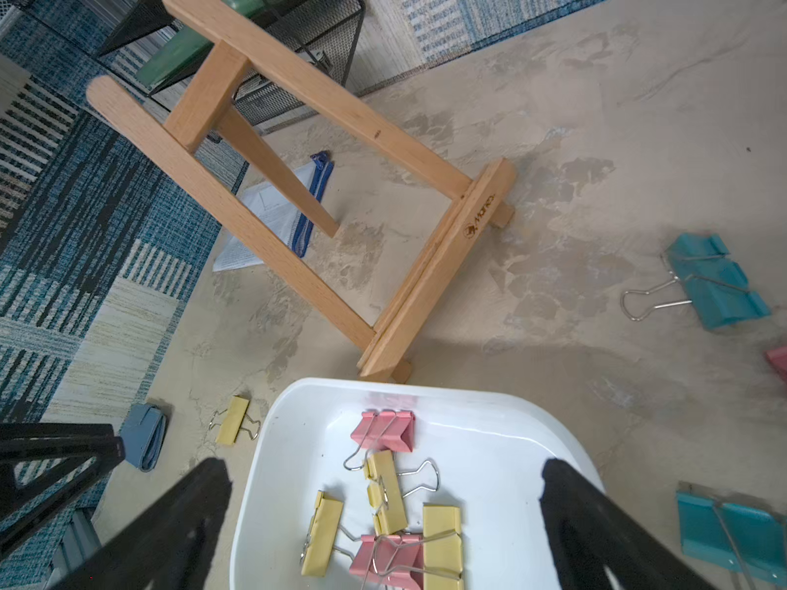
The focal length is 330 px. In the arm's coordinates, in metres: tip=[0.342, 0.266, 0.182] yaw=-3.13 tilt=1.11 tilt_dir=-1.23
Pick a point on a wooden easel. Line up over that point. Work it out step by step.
Wooden easel: at (246, 47)
Where the gripper would land: (528, 498)
Error right in the picture ~ -0.066 m
Error up in the picture ~ 0.216 m
Picture right, in the arm's axes = (cos(yaw), sin(yaw)) = (cos(-3.13), sin(-3.13)) = (-1.000, -0.012)
Picture up, in the arm's axes = (-sin(yaw), cos(yaw)) = (0.012, -1.000)
Move = error right * picture right + error up * picture up = -0.066 * (-1.000, -0.012) + 0.216 * (0.012, -1.000) = (0.069, -0.215) m
New position = tip + move = (0.342, 0.266) + (0.069, -0.215) = (0.411, 0.051) m
Length of the move = sqrt(0.069**2 + (-0.215)**2) = 0.226 m
Already lined up (within 0.02 m)? 0.226 >= 0.02, so no
